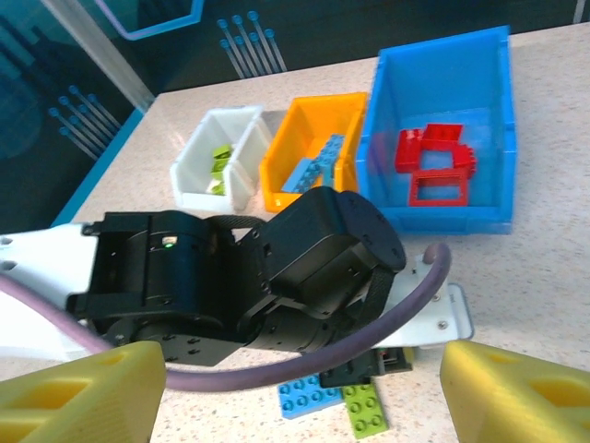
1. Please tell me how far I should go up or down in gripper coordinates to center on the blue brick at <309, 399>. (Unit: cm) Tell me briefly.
It's 24.2 cm down in the gripper's frame.
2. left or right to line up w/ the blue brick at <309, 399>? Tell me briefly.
The blue brick at <309, 399> lies to the gripper's right.
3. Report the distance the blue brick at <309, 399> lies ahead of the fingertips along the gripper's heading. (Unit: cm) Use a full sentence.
The forward distance from the fingertips along the approach axis to the blue brick at <309, 399> is 17.7 cm.
